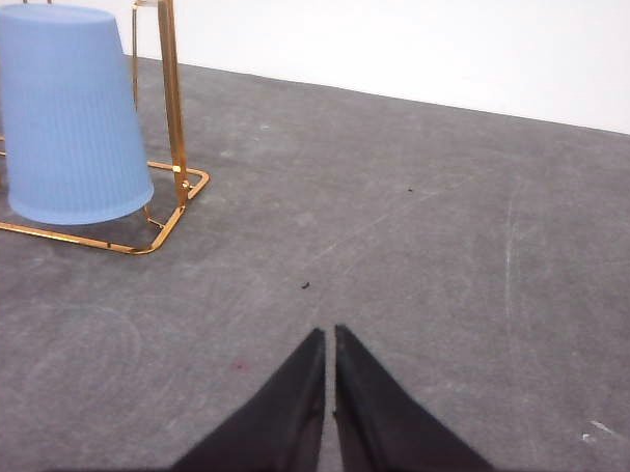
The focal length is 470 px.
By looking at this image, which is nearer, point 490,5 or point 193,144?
point 193,144

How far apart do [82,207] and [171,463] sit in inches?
5.88

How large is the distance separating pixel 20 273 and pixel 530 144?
0.55 m

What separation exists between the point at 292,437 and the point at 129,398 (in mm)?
187

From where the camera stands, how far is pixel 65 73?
0.24 metres

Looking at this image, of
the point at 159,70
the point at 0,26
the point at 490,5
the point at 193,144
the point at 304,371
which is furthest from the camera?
the point at 159,70

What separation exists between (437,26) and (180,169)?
1.430 ft

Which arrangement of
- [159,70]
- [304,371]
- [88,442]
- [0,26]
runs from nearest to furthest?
[304,371]
[88,442]
[0,26]
[159,70]

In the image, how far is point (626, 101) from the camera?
0.62 m

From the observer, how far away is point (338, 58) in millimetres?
661

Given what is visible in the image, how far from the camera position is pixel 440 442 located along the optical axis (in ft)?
0.23

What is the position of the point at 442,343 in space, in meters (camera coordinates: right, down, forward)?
(0.078, 0.066, 0.284)

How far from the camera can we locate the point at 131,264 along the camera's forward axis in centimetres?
31.6

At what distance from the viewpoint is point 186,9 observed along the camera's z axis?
665 mm

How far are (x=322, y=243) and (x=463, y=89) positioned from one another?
1.359 feet

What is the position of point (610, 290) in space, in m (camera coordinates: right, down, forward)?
(0.219, 0.041, 0.343)

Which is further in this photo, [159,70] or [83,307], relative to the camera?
[159,70]

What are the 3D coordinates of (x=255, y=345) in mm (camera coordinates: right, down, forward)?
(-34, 63, 269)

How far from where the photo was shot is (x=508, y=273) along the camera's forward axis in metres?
0.35

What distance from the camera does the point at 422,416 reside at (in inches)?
3.13

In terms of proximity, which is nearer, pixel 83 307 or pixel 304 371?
pixel 304 371

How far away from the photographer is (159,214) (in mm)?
368

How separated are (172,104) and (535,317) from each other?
28.3cm
